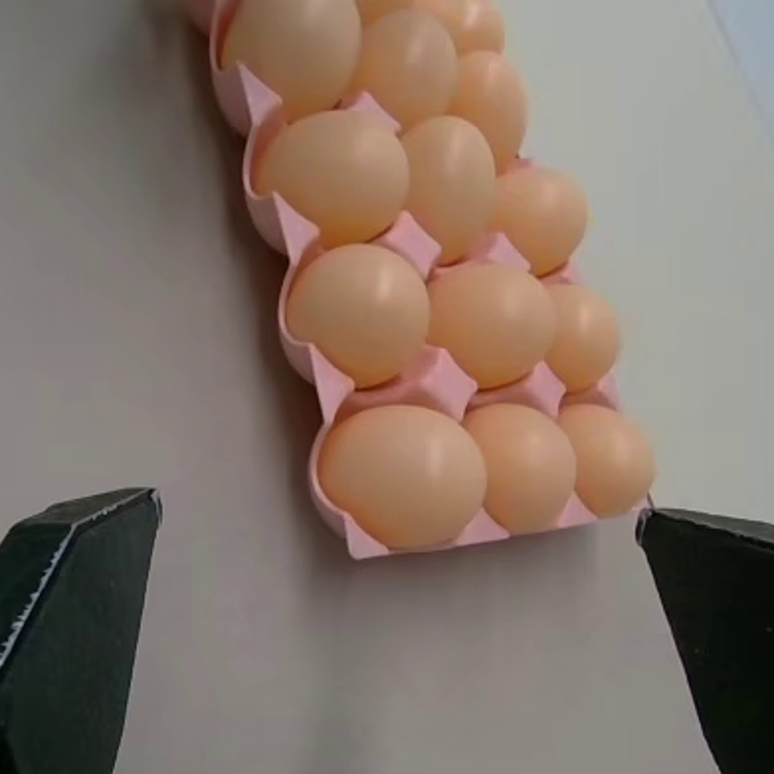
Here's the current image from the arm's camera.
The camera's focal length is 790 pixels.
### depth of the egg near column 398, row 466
The egg near column 398, row 466 sits about 0.205 metres away.

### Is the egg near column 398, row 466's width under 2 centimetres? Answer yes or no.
No.

